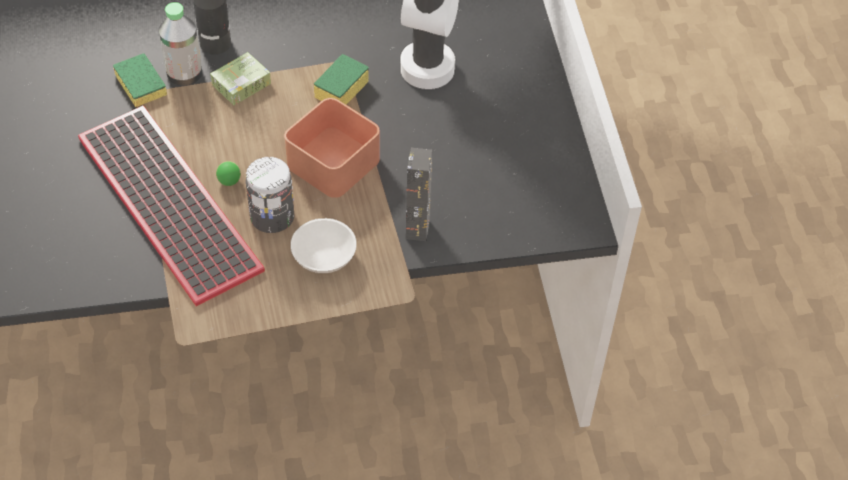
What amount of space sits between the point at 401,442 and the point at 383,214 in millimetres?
617

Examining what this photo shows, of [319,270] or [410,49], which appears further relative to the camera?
[410,49]

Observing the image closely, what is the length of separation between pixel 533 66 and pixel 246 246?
0.674 metres

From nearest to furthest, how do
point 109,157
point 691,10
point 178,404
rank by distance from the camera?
1. point 109,157
2. point 178,404
3. point 691,10

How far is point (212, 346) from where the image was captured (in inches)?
115.35

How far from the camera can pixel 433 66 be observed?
2.549 meters

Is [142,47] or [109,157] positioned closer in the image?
[109,157]

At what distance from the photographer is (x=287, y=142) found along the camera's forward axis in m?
2.381

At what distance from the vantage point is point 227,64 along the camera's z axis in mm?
2550

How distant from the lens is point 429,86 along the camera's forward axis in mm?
2559

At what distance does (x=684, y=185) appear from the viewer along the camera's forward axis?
323.0 cm

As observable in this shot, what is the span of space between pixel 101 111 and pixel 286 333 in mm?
683

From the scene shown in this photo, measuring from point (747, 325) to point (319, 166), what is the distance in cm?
112.8

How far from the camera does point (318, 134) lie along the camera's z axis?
2.486 m

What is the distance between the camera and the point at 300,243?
2322 mm

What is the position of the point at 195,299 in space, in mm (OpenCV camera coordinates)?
(-372, 97, 2251)

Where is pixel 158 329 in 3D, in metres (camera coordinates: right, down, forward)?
(-0.567, 0.191, 2.953)

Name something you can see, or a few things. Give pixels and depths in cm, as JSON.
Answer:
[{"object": "bowl", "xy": [323, 245], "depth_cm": 233.6}, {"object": "jar", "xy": [270, 195], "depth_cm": 227.2}]
